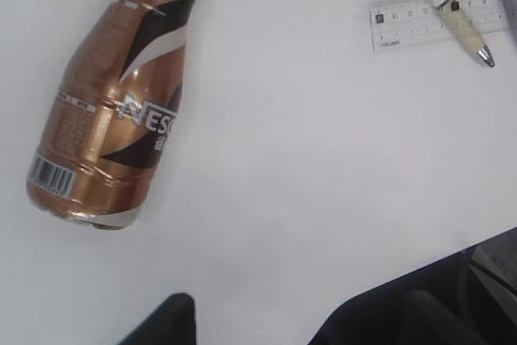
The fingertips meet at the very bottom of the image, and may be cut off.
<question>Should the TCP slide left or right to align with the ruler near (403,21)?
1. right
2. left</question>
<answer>1</answer>
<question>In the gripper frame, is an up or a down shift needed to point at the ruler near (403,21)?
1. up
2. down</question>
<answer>1</answer>
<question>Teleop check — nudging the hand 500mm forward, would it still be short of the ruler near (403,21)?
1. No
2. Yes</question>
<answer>1</answer>
